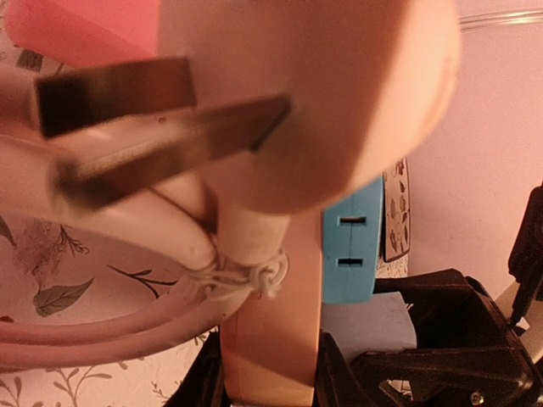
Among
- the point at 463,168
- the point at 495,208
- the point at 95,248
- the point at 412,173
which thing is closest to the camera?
the point at 95,248

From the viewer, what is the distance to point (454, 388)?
0.09 meters

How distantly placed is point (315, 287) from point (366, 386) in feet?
0.21

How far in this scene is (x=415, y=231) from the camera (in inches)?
26.46

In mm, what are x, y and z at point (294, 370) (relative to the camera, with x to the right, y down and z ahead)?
(7, 48, 71)

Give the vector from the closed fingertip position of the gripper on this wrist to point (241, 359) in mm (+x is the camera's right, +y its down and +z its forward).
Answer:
(-8, -7, -22)

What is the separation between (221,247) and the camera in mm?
64

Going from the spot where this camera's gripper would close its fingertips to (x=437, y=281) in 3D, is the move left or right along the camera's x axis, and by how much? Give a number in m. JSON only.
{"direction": "right", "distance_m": 0.093}

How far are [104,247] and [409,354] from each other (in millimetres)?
141

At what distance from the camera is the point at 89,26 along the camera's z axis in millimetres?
76

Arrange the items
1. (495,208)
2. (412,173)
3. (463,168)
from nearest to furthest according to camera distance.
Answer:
(495,208), (463,168), (412,173)

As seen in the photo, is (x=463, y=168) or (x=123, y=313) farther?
(x=463, y=168)

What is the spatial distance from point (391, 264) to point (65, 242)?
52.5cm

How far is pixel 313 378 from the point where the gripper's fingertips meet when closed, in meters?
0.03

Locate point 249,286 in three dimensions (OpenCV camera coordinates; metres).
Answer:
(-0.005, 0.022, 0.070)

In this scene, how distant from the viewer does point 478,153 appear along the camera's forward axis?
578 mm

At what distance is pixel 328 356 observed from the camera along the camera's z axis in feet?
0.24

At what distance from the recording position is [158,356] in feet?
0.45

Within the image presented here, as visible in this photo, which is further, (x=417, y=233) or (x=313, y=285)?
(x=417, y=233)

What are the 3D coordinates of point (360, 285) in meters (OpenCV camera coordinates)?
(0.028, 0.026, 0.083)

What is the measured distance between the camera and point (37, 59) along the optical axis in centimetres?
9.3

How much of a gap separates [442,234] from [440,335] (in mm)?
583

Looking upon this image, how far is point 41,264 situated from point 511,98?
2.854 feet

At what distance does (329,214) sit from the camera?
0.07 m

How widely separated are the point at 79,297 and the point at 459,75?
0.86 meters

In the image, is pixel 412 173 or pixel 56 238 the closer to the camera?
pixel 56 238

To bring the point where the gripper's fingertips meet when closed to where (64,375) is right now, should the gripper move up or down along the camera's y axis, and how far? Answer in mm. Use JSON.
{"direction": "down", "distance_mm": 30}
